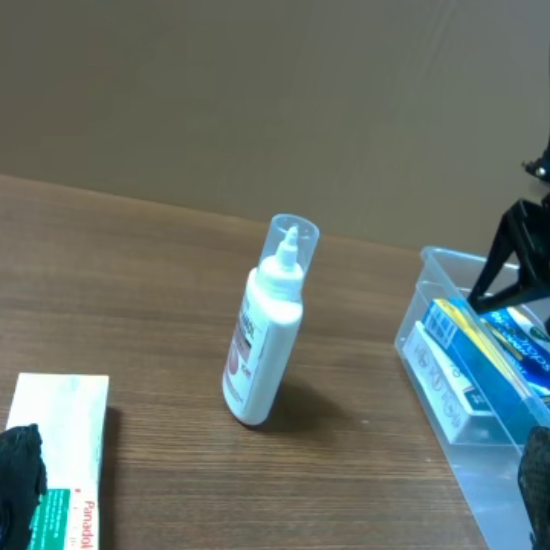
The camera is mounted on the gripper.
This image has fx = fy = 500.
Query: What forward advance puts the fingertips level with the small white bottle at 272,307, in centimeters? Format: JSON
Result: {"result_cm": 18.0}
